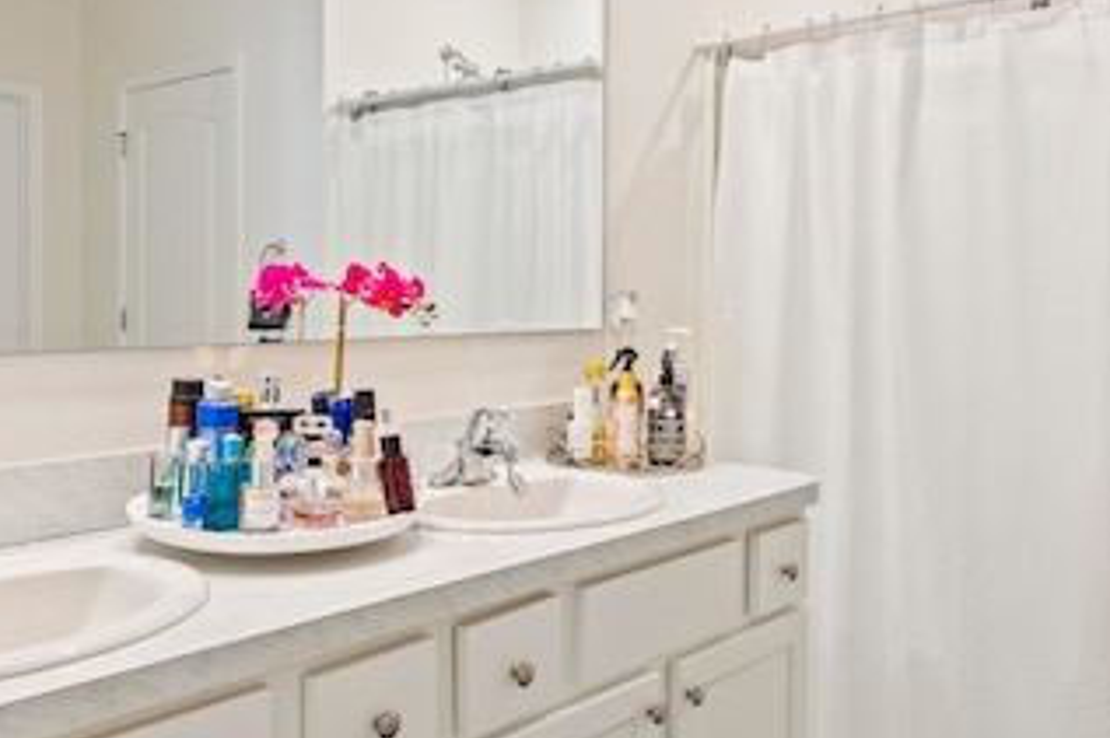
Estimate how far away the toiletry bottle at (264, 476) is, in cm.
128.3
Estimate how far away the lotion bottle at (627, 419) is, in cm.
192.7
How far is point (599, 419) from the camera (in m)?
2.02
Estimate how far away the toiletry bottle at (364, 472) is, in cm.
137.7
